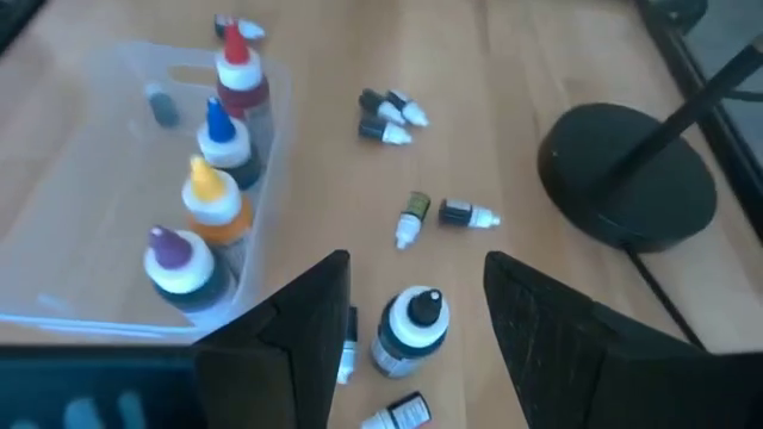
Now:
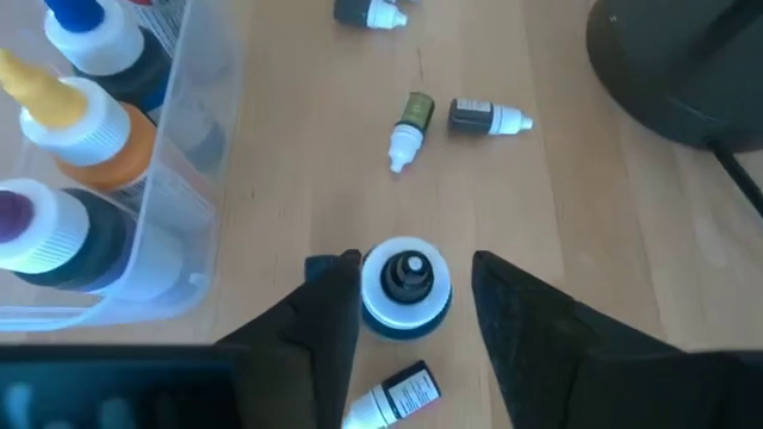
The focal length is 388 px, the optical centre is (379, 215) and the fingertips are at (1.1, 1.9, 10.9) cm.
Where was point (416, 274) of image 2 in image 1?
[434, 302]
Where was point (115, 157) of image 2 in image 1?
[230, 222]
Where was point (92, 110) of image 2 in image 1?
[229, 191]
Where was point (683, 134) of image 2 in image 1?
[606, 237]
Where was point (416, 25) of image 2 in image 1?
[418, 143]
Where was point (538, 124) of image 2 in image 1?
[504, 222]
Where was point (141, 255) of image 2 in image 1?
[239, 290]
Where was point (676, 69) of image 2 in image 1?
[597, 192]
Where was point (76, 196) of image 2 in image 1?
[206, 245]
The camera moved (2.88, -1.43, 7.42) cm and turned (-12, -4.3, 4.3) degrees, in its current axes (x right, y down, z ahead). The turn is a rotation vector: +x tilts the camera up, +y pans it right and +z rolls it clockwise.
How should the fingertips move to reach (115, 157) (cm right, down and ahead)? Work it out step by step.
Match in image 1: (230, 222)
Lens distortion: small
With the camera's turn undone = (230, 222) rotated by (12, 4.3, -4.3) degrees = (259, 151)
Disparity in x = 259 - 115 = 144 px
Pixels from centre = 259 - 379 = -120 px
Depth = (focal length * move right - pixels from centre * move ahead) / disparity = (388 * 2.88 - (-120) * 7.42) / 144 = (1117.44 - (-890.4)) / 144 = 2007.84 / 144 = 13.9 cm
Right of the camera: about -9.6 cm
Down from the camera: about -2.1 cm
Offset = (right, down, depth) - fingertips = (-9.6, -2.1, 13.9) - (1.1, 1.9, 10.9) = (-10.7, -4.0, 3.0) cm
Between the fingers? no
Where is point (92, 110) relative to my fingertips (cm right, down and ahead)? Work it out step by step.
Match in image 1: (229, 191)
Lens distortion: small
With the camera's turn undone = (229, 191) rotated by (12, 4.3, -4.3) degrees = (253, 119)
Disparity in x = 253 - 92 = 161 px
Pixels from centre = 253 - 379 = -126 px
Depth = (focal length * move right - pixels from centre * move ahead) / disparity = (388 * 2.88 - (-126) * 7.42) / 161 = (1117.44 - (-934.92)) / 161 = 2052.36 / 161 = 12.7 cm
Right of the camera = (x - centre x) * depth / focal length = (92 - 379) * 12.7 / 388 = -9.4 cm
Down from the camera = (y - centre y) * depth / focal length = (110 - 215) * 12.7 / 388 = -3.4 cm
Offset = (right, down, depth) - fingertips = (-9.4, -3.4, 12.7) - (1.1, 1.9, 10.9) = (-10.5, -5.3, 1.8) cm
Between the fingers? no
